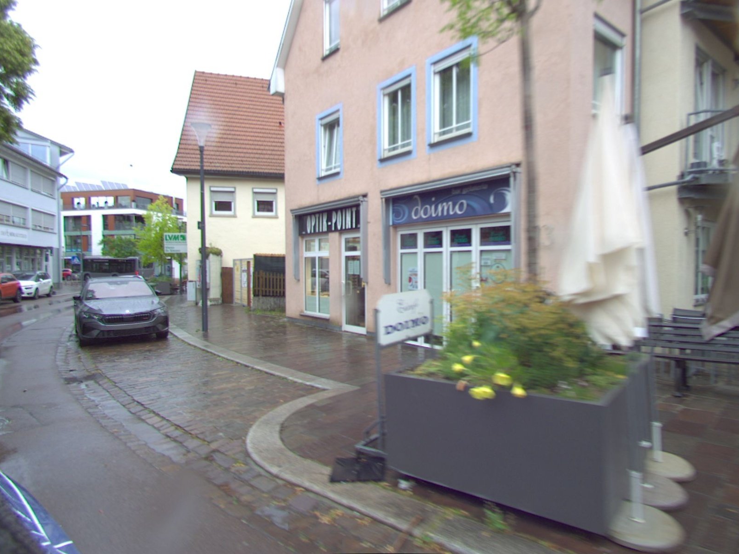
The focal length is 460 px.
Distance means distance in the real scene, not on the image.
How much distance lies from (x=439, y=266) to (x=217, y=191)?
15.7 meters

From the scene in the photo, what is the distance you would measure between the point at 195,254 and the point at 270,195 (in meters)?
4.25

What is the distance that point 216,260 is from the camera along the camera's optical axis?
20.2 m

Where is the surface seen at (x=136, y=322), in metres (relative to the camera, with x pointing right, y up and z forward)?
(-5.06, -0.96, 10.25)

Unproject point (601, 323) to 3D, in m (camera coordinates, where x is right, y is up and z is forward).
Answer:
(1.24, -0.24, 2.41)

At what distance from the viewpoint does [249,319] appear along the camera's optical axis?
52.9ft

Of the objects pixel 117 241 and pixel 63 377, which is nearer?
pixel 63 377

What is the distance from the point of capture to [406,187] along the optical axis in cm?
898

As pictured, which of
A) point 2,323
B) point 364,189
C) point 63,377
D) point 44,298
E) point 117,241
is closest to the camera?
point 63,377

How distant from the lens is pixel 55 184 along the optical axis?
1480 inches

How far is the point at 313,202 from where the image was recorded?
11.9m

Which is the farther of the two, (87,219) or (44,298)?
(87,219)

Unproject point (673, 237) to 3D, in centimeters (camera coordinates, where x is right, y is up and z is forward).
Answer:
(475, 61, 699)

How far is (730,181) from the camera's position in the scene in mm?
6673

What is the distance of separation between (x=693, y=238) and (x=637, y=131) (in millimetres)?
6216

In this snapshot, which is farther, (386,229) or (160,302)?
(160,302)

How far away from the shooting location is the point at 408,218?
8833 millimetres

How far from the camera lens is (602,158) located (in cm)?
236

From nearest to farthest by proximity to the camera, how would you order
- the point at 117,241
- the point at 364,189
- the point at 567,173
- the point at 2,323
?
the point at 567,173
the point at 364,189
the point at 2,323
the point at 117,241

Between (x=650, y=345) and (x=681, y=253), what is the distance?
5.77 meters

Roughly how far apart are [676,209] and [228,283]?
1715 centimetres

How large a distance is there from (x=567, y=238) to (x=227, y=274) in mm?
16492

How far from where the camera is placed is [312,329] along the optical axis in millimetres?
11980
